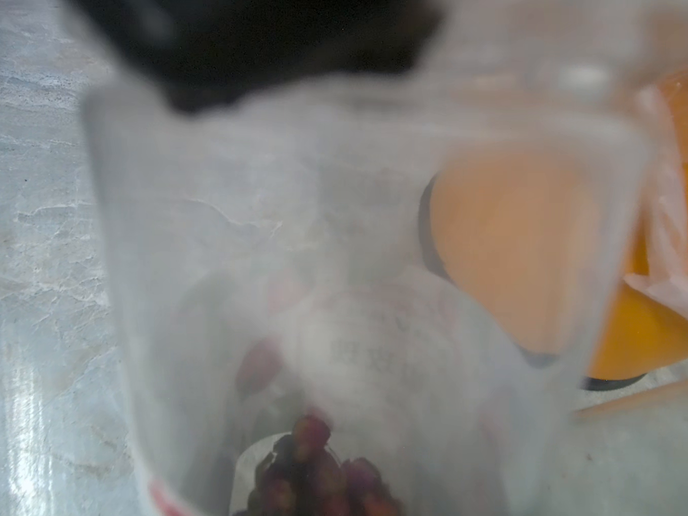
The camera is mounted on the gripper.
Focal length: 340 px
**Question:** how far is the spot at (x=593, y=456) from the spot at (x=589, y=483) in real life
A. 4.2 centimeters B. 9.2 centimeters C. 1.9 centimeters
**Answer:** C. 1.9 centimeters

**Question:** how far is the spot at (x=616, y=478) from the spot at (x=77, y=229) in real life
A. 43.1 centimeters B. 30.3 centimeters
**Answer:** A. 43.1 centimeters

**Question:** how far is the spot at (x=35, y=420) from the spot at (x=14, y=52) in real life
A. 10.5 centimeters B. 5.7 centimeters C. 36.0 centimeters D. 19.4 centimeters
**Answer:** C. 36.0 centimeters

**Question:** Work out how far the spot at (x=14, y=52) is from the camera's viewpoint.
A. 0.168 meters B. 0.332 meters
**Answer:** B. 0.332 meters

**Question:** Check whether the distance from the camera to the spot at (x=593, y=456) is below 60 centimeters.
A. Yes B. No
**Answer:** A. Yes

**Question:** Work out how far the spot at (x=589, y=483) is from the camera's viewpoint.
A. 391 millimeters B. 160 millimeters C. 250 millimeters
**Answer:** C. 250 millimeters

